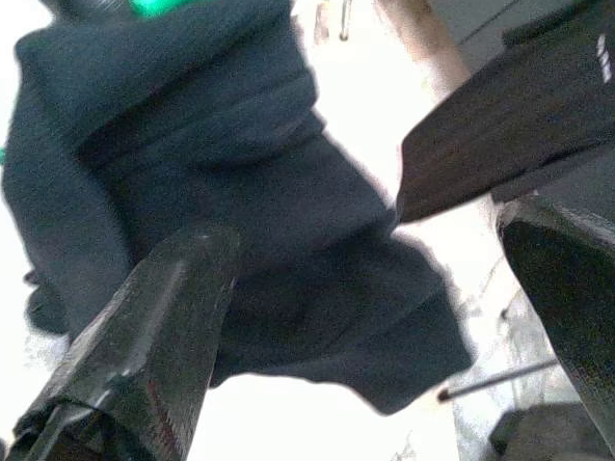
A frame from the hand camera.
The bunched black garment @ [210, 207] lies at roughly 11.0 cm from the camera.
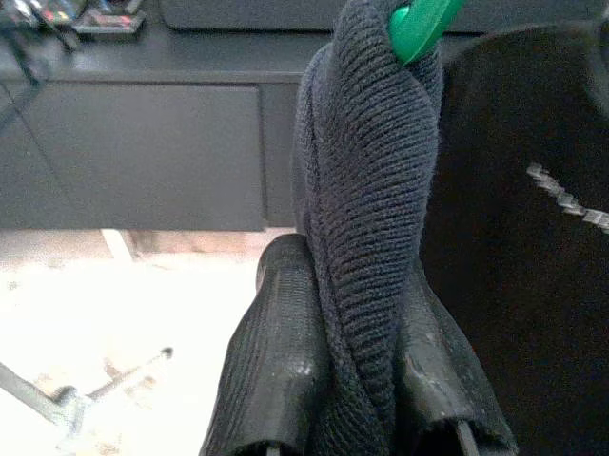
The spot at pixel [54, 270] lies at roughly 96.8 cm from the camera.
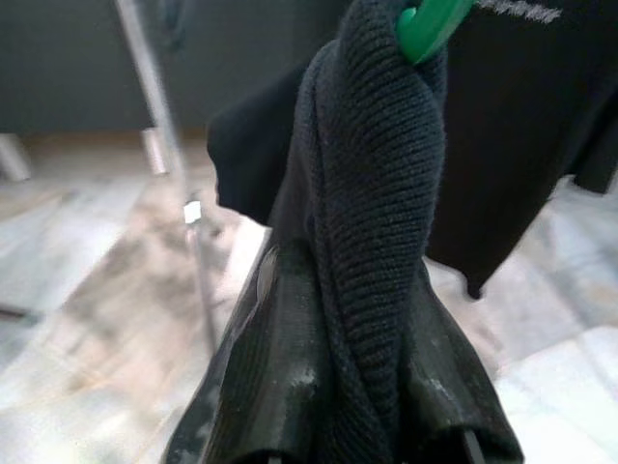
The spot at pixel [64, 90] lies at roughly 86.4 cm from the camera.
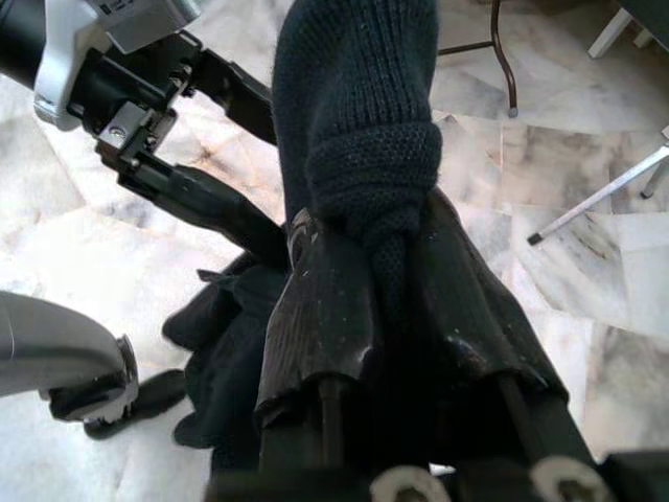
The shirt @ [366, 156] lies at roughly 6.6 cm from the camera.
